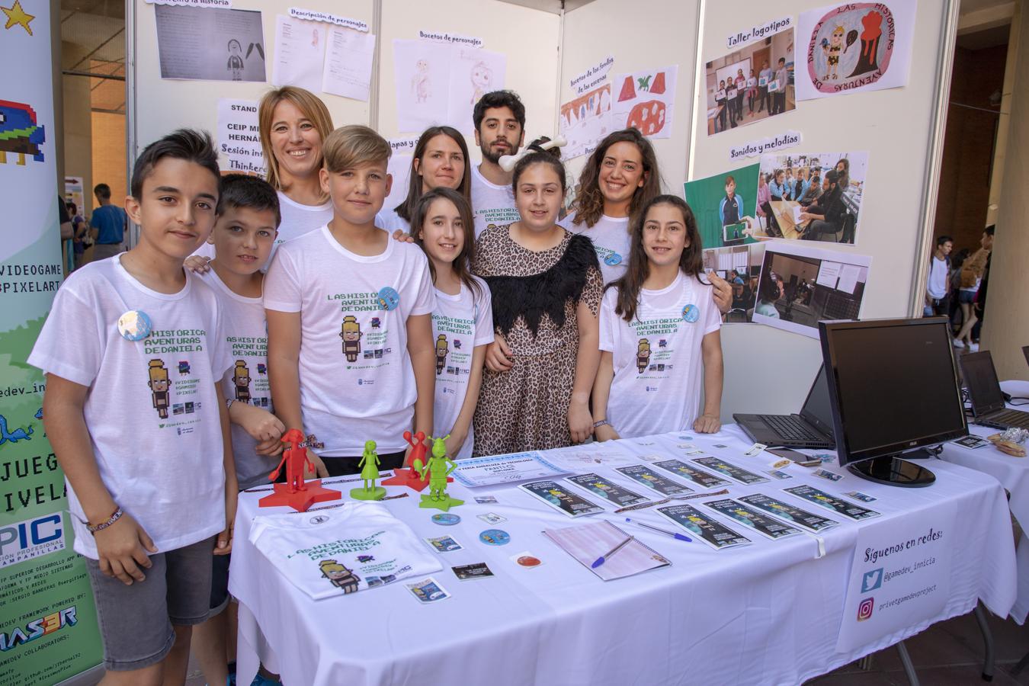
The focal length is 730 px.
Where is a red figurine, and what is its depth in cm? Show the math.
Pixel: (296, 477)
Endpoints: (293, 429), (299, 511)
Apparent size = sqrt((299 - 293)^2 + (511 - 429)^2) = 82 px
Physical size ≈ 16.6 cm
Distance = focal length * physical size / apparent size = 730 * 16.6 / 82 = 147.8 cm
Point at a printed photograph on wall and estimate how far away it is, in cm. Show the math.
Pixel: (808, 286)
Endpoints: (755, 295), (867, 277)
Apparent size = sqrt((867 - 755)^2 + (295 - 277)^2) = 113 px
Physical size ≈ 37.1 cm
Distance = focal length * physical size / apparent size = 730 * 37.1 / 113 = 239.7 cm
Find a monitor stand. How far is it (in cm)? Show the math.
Pixel: (894, 470)
Endpoints: (847, 468), (935, 476)
Apparent size = sqrt((935 - 847)^2 + (476 - 468)^2) = 88 px
Physical size ≈ 21.6 cm
Distance = focal length * physical size / apparent size = 730 * 21.6 / 88 = 179.2 cm
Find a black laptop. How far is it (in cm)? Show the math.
Pixel: (796, 424)
Endpoints: (748, 435), (831, 411)
Apparent size = sqrt((831 - 748)^2 + (435 - 411)^2) = 86 px
Physical size ≈ 25.1 cm
Distance = focal length * physical size / apparent size = 730 * 25.1 / 86 = 213.1 cm
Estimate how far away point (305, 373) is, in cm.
181.9
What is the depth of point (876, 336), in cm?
172.9
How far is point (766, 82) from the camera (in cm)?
246.6
